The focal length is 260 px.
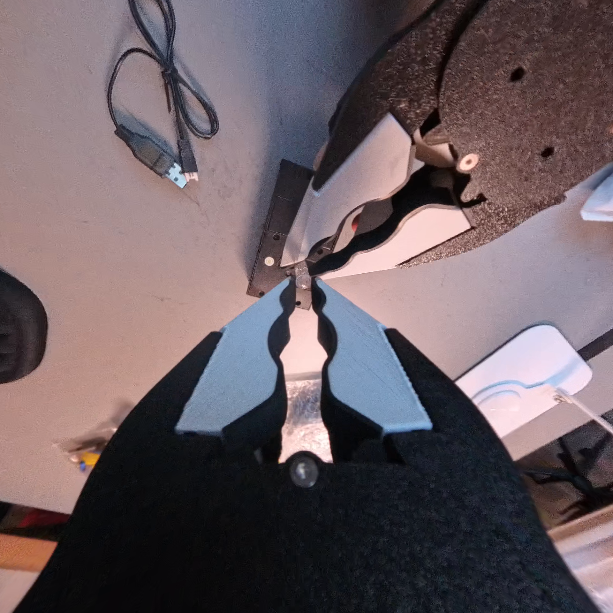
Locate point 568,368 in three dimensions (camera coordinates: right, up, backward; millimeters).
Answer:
(336, -80, -330)

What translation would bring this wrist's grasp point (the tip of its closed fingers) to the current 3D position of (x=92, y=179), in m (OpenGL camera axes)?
(-0.152, 0.076, -0.030)

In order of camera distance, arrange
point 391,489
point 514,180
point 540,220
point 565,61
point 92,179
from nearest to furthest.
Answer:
point 391,489 → point 565,61 → point 514,180 → point 92,179 → point 540,220

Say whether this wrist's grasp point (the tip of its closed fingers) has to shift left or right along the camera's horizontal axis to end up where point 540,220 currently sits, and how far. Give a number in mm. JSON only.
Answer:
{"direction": "right", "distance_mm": 210}

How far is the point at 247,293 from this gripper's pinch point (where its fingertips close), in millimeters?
78

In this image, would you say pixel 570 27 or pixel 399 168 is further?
pixel 399 168

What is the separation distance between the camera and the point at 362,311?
10.7 cm

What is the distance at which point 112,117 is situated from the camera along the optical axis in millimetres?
163

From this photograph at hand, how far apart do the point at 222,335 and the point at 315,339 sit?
0.612 ft

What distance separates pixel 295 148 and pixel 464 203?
125mm

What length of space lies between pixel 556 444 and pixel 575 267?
2263 millimetres

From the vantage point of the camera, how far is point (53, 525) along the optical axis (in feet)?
1.278

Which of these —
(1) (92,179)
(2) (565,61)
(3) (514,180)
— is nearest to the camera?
(2) (565,61)

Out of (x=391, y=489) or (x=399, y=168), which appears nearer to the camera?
(x=391, y=489)

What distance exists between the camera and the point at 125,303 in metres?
0.231

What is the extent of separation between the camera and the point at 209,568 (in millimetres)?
40

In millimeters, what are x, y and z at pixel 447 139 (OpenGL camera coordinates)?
(51, 61, -94)

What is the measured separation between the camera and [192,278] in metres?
0.227

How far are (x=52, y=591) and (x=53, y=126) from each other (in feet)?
0.785

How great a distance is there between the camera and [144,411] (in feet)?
0.221

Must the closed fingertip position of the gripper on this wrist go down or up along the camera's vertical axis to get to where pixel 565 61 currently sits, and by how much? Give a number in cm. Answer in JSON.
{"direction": "up", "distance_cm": 5.5}

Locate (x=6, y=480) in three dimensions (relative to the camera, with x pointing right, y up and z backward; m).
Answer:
(-0.391, -0.227, -0.335)

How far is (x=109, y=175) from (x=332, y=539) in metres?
0.240

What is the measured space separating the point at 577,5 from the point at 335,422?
125 mm

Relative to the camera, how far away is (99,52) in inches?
5.98

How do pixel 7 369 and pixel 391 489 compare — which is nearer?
pixel 391 489

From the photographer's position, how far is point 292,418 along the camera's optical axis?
296mm
